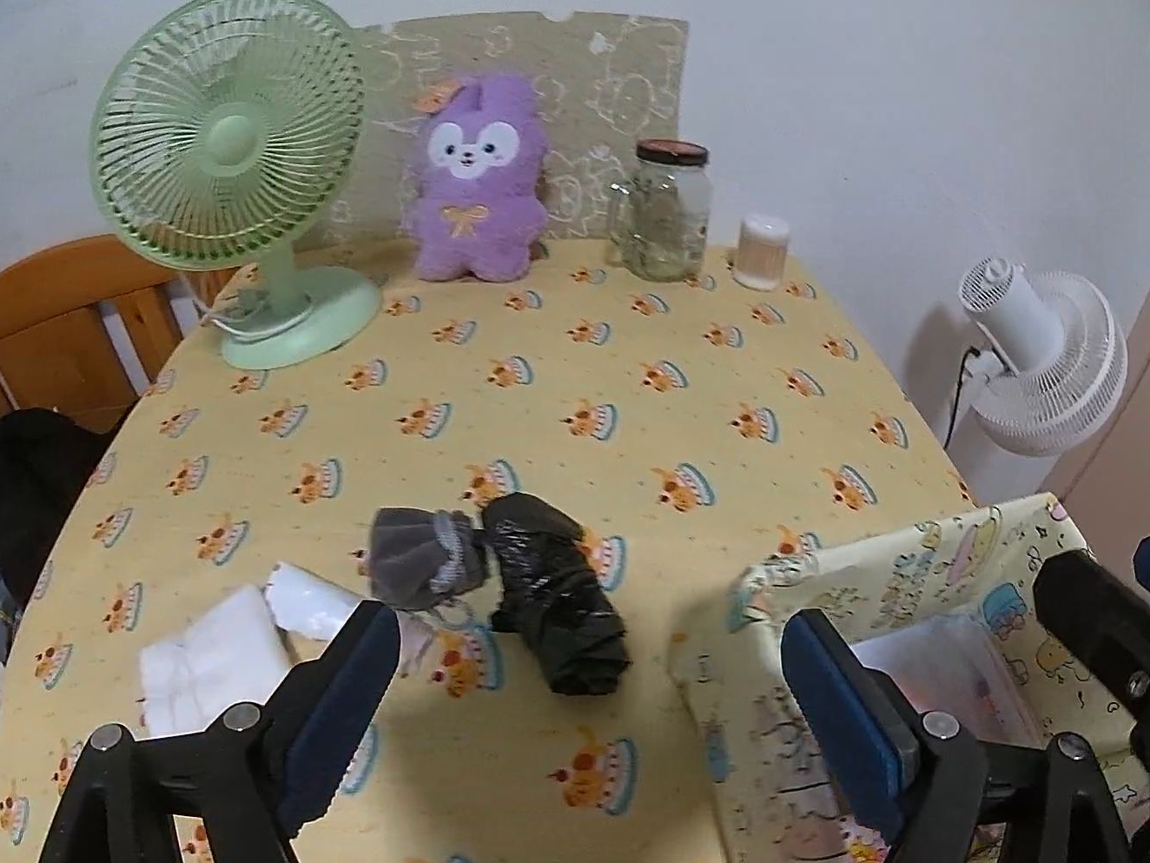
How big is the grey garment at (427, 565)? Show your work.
Real span ≈ 4.8 cm
Endpoints: (427, 511), (427, 608)
Span in the image = 608 - 511 = 97 px
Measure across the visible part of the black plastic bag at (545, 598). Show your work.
Real span ≈ 10.2 cm
Endpoints: (501, 497), (589, 695)
Span in the image = √((589 - 501)² + (695 - 497)²) = 217 px
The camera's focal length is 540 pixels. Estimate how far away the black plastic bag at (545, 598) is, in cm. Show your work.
Distance from the camera = focal length × real span / span in the image = 540 × 10.2 / 217 = 25.4 cm
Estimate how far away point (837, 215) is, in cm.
58.4
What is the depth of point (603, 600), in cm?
24.5
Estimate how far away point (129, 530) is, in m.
0.27
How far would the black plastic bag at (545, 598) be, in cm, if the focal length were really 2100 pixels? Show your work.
Distance from the camera = focal length × real span / span in the image = 2100 × 10.2 / 217 = 98.7 cm
